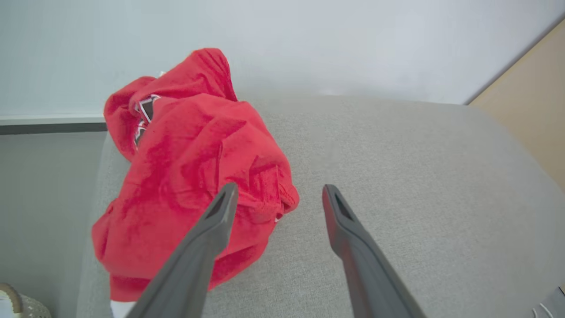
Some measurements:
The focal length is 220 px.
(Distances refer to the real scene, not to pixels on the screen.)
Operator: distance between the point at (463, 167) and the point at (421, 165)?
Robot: approximately 10.5 cm
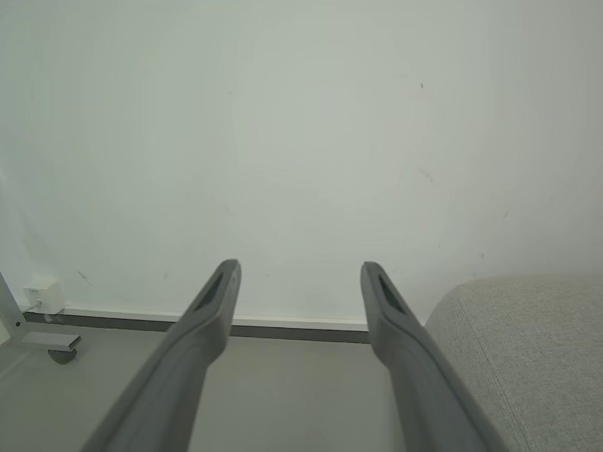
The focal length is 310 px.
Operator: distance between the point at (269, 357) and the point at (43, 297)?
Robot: approximately 67.6 cm
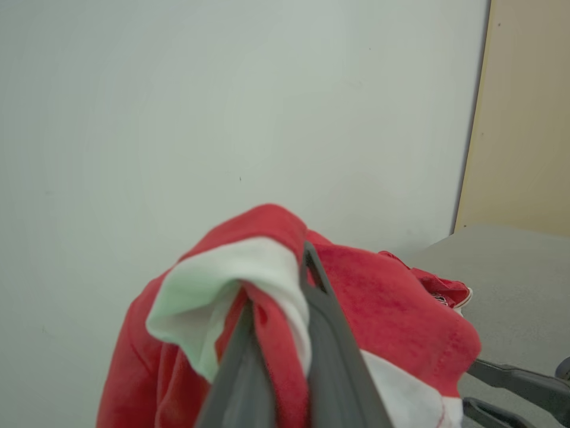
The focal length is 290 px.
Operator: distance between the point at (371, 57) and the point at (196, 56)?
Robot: approximately 55.8 cm
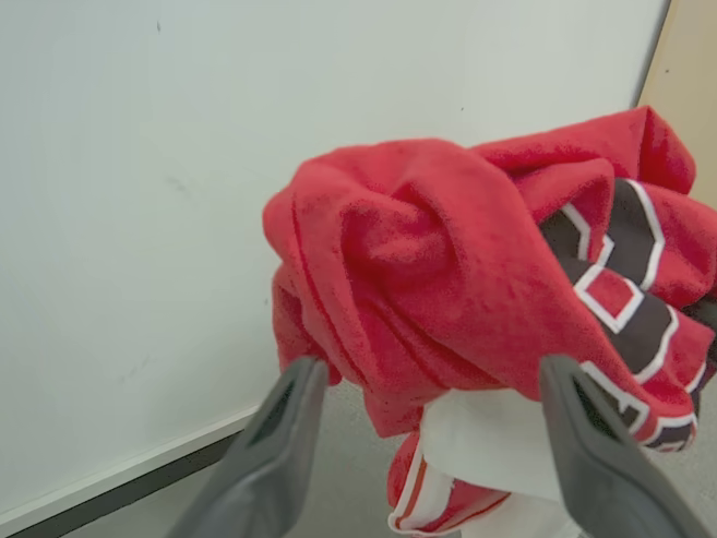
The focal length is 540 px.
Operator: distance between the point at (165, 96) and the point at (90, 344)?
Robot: approximately 28.9 cm
